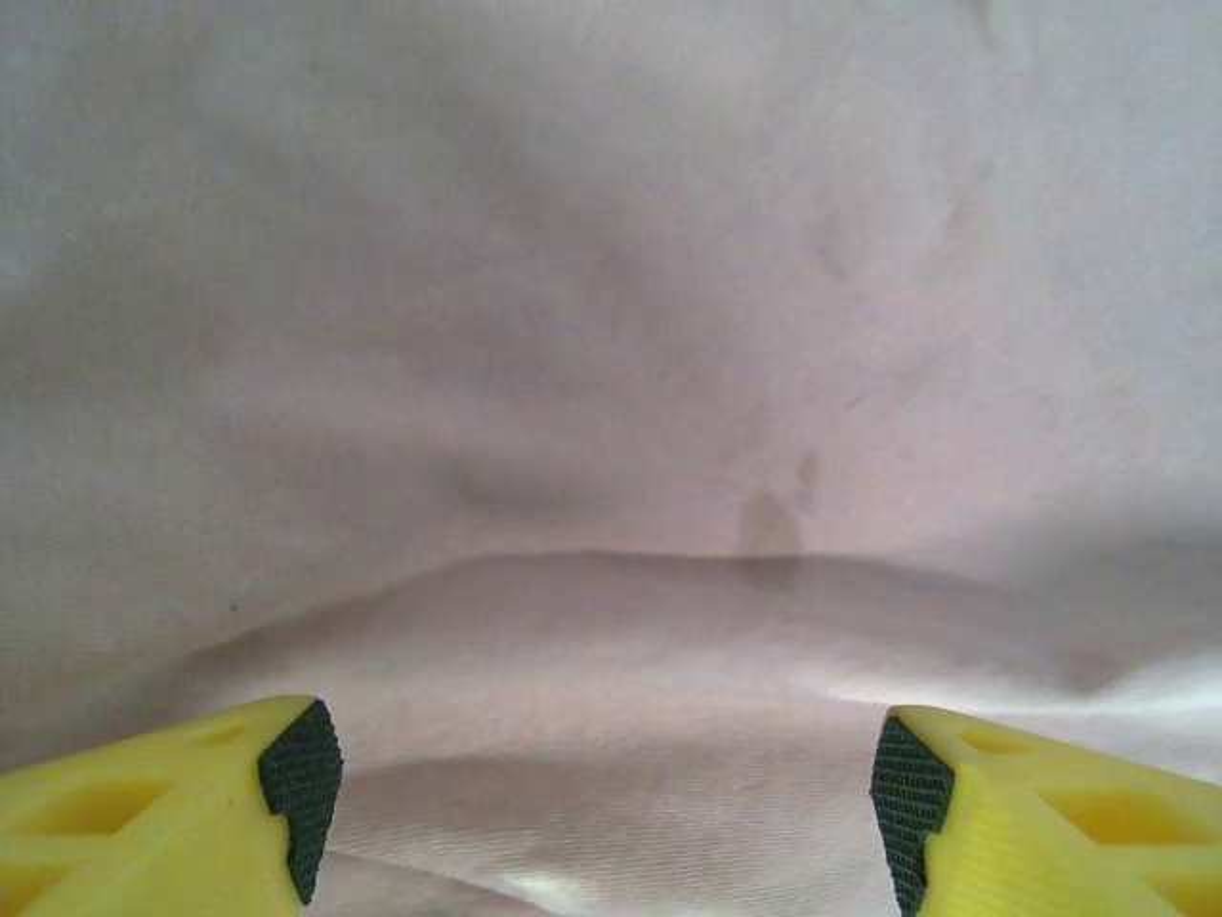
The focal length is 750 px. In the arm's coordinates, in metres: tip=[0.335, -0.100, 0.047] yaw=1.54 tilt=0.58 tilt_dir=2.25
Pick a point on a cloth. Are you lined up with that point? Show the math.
Cloth: pixel (621, 396)
Going straight down, the gripper lands at: (512, 656)
Offset right in the image ~ 0.020 m
Offset up in the image ~ 0.043 m
Image right, in the arm's axes = (cos(yaw), sin(yaw)) = (cos(1.54), sin(1.54)) = (0.031, 1.000)
Image up, in the arm's axes = (-sin(yaw), cos(yaw)) = (-1.000, 0.031)
Move = offset right * image right + offset up * image up = 0.020 * (0.031, 1.000) + 0.043 * (-1.000, 0.031) = (-0.042, 0.021) m
New position = tip + move = (0.335, -0.100) + (-0.042, 0.021) = (0.293, -0.079) m
Distance to move = sqrt((-0.042)**2 + 0.021**2) = 0.047 m
Lined up (within 0.02 m)? 0.047 >= 0.02, so no
